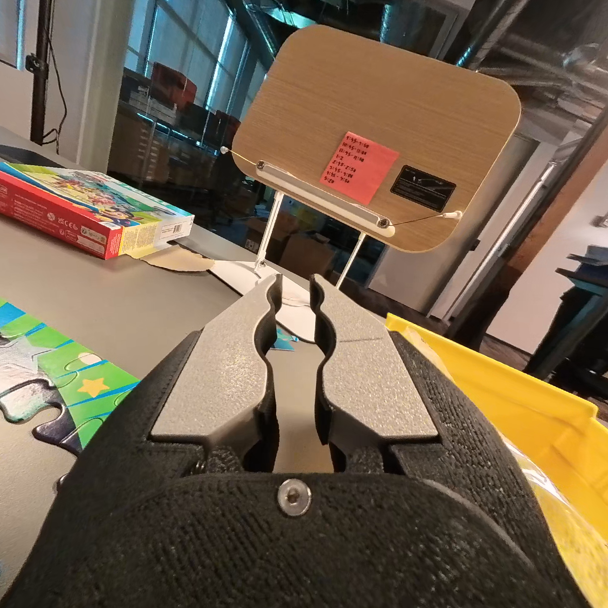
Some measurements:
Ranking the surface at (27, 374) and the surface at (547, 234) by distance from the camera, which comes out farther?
The surface at (547, 234) is the more distant one.

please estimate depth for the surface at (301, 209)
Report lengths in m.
Close to 4.21 meters.

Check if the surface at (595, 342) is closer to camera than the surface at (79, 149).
Yes

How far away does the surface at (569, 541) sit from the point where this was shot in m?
That's 0.09 meters.

